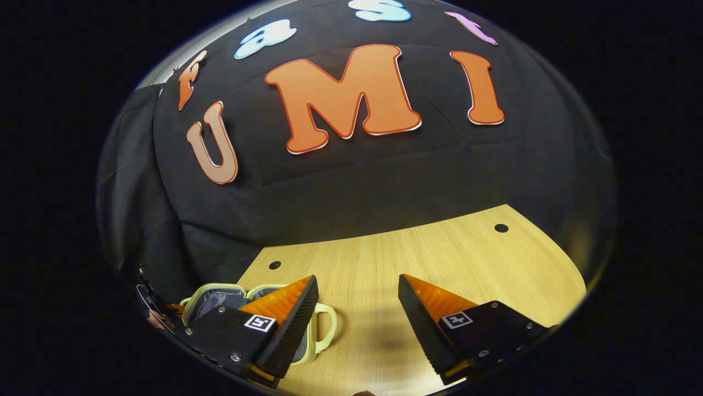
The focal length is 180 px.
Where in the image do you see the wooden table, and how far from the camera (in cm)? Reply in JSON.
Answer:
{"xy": [439, 259], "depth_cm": 49.5}

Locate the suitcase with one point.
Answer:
(219, 300)

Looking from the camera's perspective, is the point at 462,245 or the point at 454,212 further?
the point at 454,212

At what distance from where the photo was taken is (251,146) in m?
0.488

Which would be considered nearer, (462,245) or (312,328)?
(312,328)

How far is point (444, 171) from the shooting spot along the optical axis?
0.491 metres

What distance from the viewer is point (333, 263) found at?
24.84 inches

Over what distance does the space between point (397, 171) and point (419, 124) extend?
173 mm

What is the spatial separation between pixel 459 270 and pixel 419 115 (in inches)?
20.25

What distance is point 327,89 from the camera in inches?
14.60

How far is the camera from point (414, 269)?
496 mm

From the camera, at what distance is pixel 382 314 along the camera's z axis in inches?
14.69

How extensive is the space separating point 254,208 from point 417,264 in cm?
66.2

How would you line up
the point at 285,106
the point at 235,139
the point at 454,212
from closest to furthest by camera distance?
the point at 285,106 → the point at 235,139 → the point at 454,212

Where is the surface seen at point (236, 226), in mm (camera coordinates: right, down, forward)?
(-578, 137, 740)

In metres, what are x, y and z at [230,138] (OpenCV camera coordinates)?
(-0.418, -0.251, 0.467)

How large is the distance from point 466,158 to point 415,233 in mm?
373

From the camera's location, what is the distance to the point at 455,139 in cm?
42.2

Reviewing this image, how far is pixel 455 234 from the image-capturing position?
57.4 cm
